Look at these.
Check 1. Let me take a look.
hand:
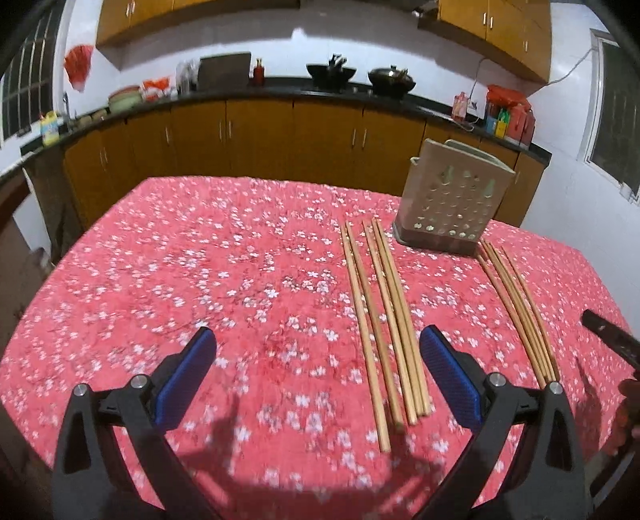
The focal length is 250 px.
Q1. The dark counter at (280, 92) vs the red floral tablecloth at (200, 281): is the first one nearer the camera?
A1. no

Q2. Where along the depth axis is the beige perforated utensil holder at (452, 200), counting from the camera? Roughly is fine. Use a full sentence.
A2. The depth of the beige perforated utensil holder at (452, 200) is 11 inches.

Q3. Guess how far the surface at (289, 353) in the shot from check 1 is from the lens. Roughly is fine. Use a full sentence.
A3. From where the picture was taken, the surface at (289, 353) in the shot from check 1 is about 7 inches away.

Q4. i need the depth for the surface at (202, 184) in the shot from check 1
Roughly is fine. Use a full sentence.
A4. The surface at (202, 184) in the shot from check 1 has a depth from the camera of 16 inches.

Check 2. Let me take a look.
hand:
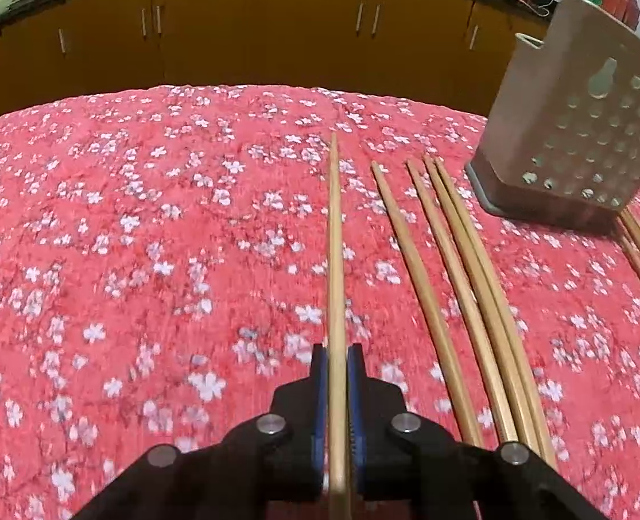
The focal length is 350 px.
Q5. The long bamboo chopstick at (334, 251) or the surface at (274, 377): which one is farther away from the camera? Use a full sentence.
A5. Of the long bamboo chopstick at (334, 251) and the surface at (274, 377), the more distant from the viewpoint is the long bamboo chopstick at (334, 251).

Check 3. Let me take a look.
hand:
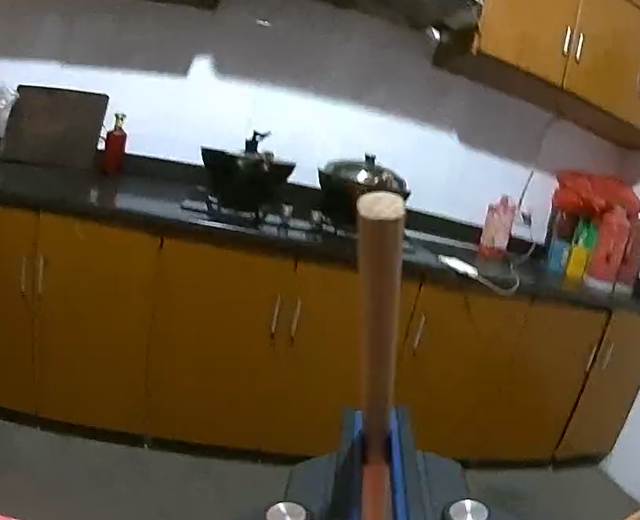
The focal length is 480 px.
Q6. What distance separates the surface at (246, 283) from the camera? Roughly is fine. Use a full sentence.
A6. The camera is separated from the surface at (246, 283) by 53 inches.

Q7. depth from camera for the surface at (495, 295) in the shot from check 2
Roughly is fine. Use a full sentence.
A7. The depth of the surface at (495, 295) in the shot from check 2 is 6 inches.

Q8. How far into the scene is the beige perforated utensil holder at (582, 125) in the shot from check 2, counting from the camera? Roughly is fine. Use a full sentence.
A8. From where the picture was taken, the beige perforated utensil holder at (582, 125) in the shot from check 2 is about 6 inches away.

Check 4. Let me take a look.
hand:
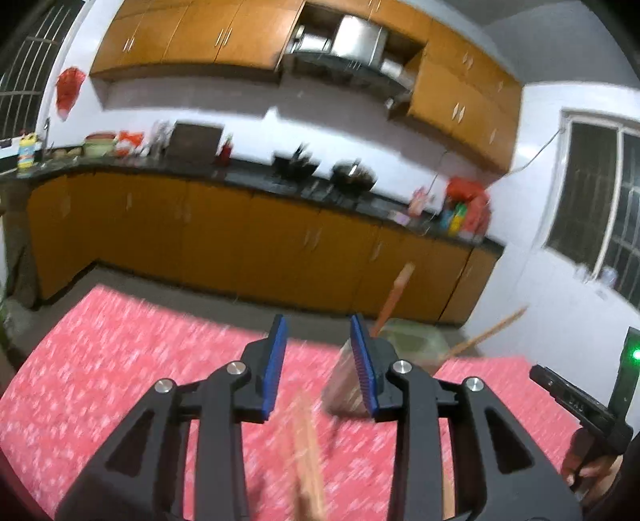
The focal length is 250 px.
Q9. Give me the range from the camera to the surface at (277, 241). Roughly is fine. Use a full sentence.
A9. The camera is separated from the surface at (277, 241) by 55 inches.

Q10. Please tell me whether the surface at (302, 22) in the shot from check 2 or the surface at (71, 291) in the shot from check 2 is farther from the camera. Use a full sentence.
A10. Comparing the surface at (71, 291) in the shot from check 2 and the surface at (302, 22) in the shot from check 2, the more distant object is the surface at (302, 22) in the shot from check 2.

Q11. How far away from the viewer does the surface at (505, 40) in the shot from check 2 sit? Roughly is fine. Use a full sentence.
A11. The surface at (505, 40) in the shot from check 2 is at a depth of 41 inches.

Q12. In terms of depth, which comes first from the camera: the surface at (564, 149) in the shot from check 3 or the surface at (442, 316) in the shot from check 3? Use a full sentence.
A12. When the surface at (564, 149) in the shot from check 3 and the surface at (442, 316) in the shot from check 3 are compared by distance to the camera, the closer is the surface at (442, 316) in the shot from check 3.

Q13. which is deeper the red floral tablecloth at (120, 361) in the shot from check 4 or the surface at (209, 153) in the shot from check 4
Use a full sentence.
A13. Between the red floral tablecloth at (120, 361) in the shot from check 4 and the surface at (209, 153) in the shot from check 4, the more distant from the lens is the surface at (209, 153) in the shot from check 4.

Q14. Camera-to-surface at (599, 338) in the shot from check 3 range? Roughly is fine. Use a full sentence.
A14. The distance from the camera to the surface at (599, 338) in the shot from check 3 is 63 inches.

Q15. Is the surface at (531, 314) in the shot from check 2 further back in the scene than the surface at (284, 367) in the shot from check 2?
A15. yes

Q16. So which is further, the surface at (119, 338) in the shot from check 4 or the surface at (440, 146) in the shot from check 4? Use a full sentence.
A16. As for the surface at (119, 338) in the shot from check 4 and the surface at (440, 146) in the shot from check 4, the farther away is the surface at (440, 146) in the shot from check 4.

